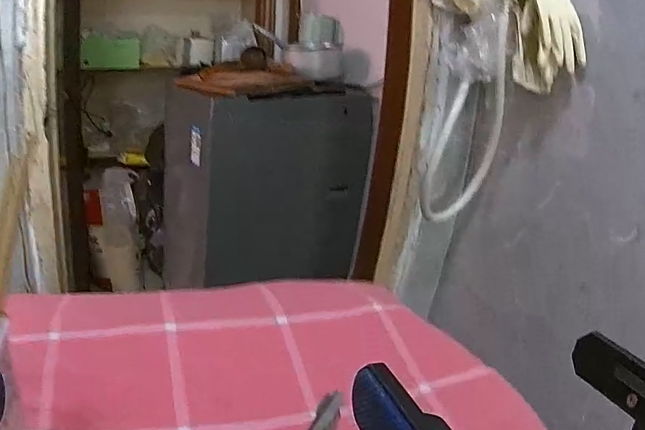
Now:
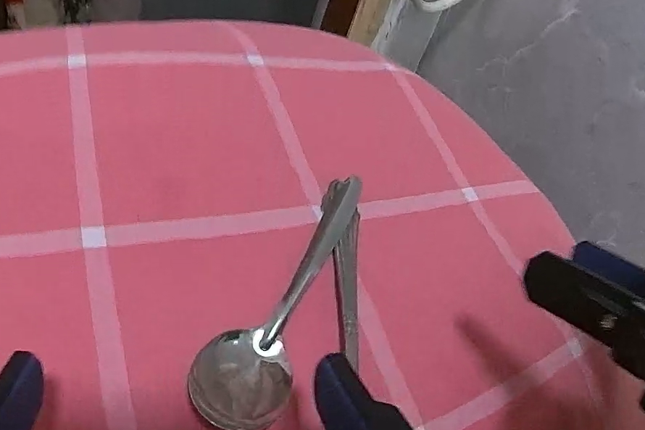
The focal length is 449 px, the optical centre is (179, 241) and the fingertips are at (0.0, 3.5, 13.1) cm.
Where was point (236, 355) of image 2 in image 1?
out of view
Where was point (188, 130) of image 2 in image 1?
[237, 370]
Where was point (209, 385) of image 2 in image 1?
out of view
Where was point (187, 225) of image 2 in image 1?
[235, 425]
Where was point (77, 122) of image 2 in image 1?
[173, 367]
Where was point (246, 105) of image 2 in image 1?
[272, 351]
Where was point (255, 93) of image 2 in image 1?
[279, 342]
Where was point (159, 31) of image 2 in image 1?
[220, 297]
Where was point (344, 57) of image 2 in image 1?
[345, 305]
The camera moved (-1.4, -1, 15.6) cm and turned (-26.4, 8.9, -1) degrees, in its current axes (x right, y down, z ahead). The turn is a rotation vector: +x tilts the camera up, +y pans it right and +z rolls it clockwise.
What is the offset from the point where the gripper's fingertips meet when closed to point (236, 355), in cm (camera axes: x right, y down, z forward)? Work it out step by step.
Match in image 1: out of view, so can't triangulate
Depth by eye ≈ 14.4 cm
Right of the camera ≈ 1.9 cm
Down from the camera ≈ 3.8 cm
From the fingertips = (right, down, depth) - fingertips = (1.9, 3.8, 14.4) - (0.0, 3.5, 13.1) = (1.9, 0.3, 1.3) cm
Between the fingers? maybe
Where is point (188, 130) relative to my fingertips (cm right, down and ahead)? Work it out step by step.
Match in image 1: (237, 370)
Lens distortion: too large to triangulate
Depth by eye ≈ 21.0 cm
Right of the camera = (x - centre x) * depth / focal length = (188 - 179) * 21.0 / 449 = 0.4 cm
Down from the camera = (y - centre y) * depth / focal length = (130 - 241) * 21.0 / 449 = -5.2 cm
From the fingertips = (right, down, depth) - fingertips = (0.4, -5.2, 21.0) - (0.0, 3.5, 13.1) = (0.4, -8.7, 7.9) cm
Between the fingers? no
